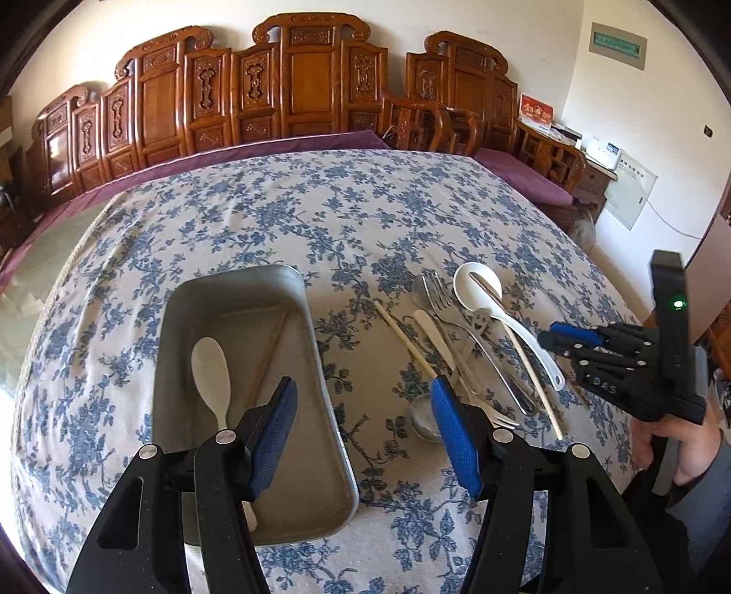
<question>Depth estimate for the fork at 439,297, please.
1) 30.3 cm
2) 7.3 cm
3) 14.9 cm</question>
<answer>1) 30.3 cm</answer>
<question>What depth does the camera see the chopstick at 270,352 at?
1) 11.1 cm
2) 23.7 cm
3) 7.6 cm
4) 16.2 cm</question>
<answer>2) 23.7 cm</answer>
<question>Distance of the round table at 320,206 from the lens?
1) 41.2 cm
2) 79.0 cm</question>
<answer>1) 41.2 cm</answer>
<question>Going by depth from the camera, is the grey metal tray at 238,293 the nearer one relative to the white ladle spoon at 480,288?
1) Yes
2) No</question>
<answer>1) Yes</answer>
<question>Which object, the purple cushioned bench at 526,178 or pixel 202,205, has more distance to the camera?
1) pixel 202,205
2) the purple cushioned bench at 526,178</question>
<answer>2) the purple cushioned bench at 526,178</answer>
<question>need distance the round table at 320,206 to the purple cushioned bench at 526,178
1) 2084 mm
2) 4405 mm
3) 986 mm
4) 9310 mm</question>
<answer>3) 986 mm</answer>
